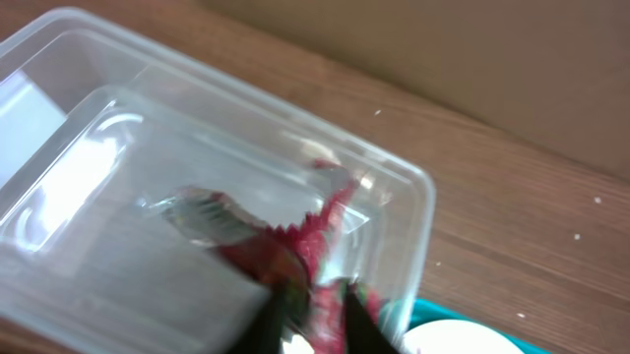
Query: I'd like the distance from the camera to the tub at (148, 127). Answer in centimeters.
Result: 31.5
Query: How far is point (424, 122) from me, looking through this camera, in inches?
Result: 15.4
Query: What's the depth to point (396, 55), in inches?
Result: 14.6
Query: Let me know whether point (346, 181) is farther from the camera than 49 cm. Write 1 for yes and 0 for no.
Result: 0
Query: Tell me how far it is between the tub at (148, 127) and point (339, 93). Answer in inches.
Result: 8.3
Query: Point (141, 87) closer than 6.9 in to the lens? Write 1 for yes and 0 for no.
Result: 0
